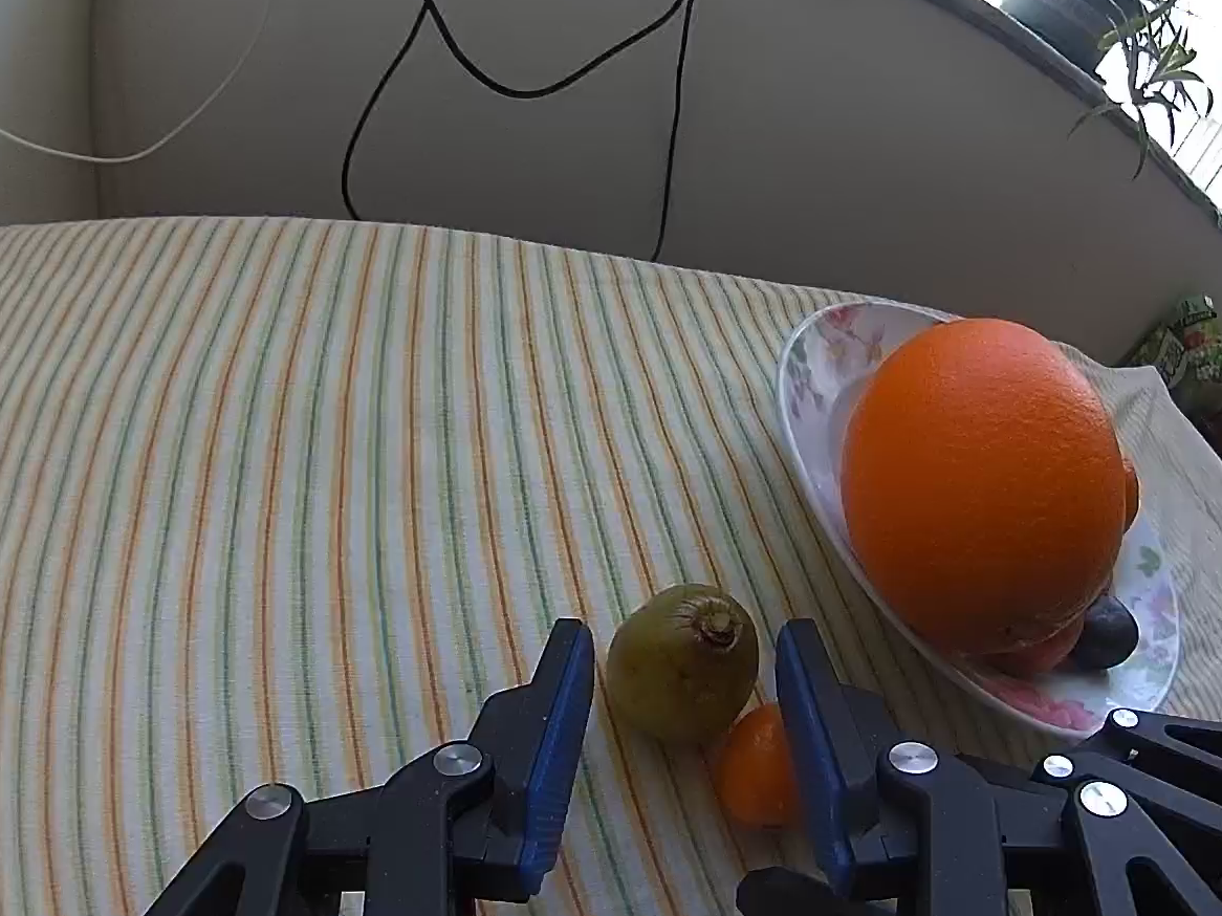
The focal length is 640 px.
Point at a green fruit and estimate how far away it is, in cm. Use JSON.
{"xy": [683, 661], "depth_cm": 12.1}
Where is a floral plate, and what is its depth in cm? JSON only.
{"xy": [841, 344], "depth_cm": 21.8}
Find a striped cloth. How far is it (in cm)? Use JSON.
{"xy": [217, 505], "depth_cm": 12.6}
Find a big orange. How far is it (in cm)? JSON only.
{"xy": [986, 509], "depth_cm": 10.6}
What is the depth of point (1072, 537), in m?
0.103
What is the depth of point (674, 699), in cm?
12.2
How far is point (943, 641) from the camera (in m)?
0.123
